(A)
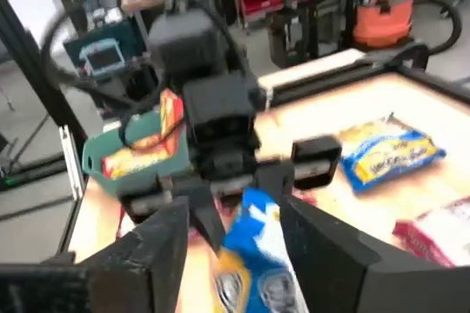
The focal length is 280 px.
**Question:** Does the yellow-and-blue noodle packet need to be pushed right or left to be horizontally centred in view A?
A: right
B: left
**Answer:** B

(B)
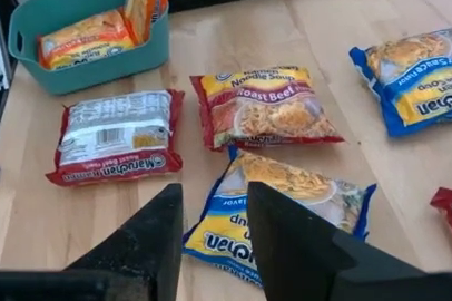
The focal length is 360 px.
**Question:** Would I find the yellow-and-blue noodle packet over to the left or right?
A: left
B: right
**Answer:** B

